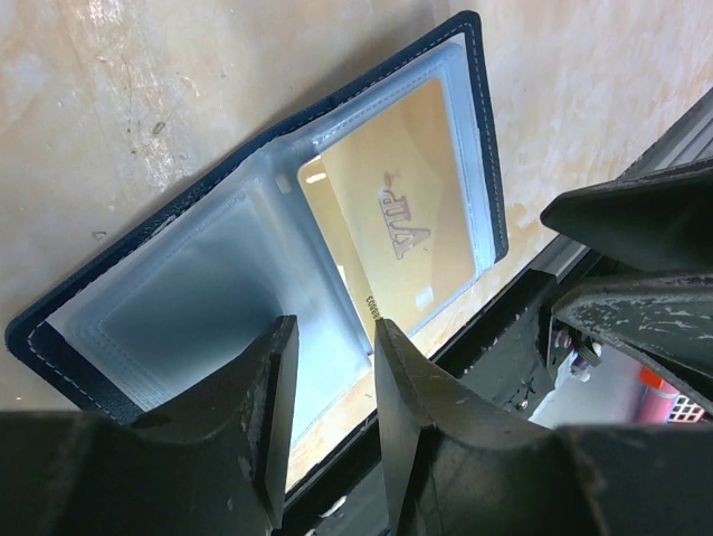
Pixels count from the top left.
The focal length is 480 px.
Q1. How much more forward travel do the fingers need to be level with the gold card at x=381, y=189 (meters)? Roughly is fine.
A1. 0.03

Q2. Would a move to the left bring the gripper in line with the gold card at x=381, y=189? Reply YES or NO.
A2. NO

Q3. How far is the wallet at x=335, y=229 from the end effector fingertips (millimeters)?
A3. 31

